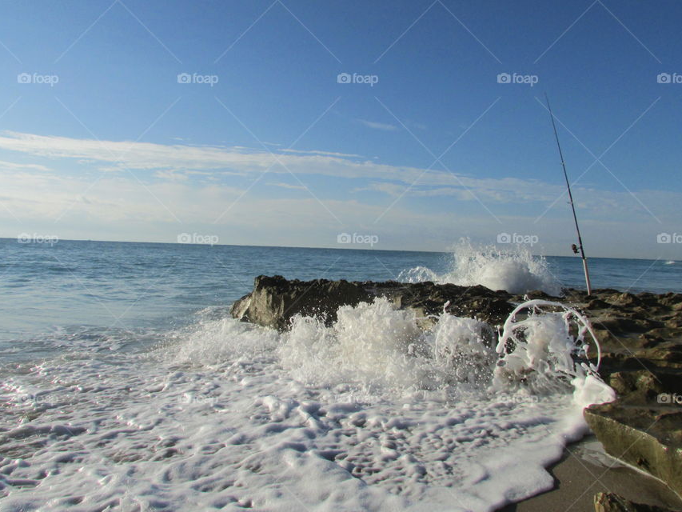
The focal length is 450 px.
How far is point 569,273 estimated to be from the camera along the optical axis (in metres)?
38.3

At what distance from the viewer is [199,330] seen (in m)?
9.91

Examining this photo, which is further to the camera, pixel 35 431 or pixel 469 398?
pixel 469 398

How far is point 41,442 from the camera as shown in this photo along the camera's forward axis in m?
4.18

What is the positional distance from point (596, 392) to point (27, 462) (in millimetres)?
5512

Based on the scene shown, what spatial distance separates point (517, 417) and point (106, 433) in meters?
4.14

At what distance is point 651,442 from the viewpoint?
11.1 feet

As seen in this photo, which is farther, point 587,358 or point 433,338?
point 433,338

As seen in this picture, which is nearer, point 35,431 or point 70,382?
point 35,431

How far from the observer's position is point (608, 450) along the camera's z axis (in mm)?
3739

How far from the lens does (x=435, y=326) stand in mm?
6761

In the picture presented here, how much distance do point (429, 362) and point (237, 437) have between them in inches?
112

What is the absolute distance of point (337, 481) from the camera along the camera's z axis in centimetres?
346

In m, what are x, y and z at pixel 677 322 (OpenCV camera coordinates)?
(5.66, 1.13, 7.52)

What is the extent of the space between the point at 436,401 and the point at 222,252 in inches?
2358

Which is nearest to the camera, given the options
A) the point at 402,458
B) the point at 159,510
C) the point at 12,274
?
the point at 159,510

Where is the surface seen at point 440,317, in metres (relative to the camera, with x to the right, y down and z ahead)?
(1.46, 0.89, 6.53)

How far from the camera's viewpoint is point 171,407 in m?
5.12

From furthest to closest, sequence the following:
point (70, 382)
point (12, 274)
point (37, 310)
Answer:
point (12, 274) > point (37, 310) > point (70, 382)

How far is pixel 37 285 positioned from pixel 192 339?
38.7ft

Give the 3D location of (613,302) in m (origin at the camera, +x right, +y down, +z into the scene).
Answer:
(5.83, 1.01, 9.58)

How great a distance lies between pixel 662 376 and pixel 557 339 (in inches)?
42.3

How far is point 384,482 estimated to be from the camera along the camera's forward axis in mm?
3424
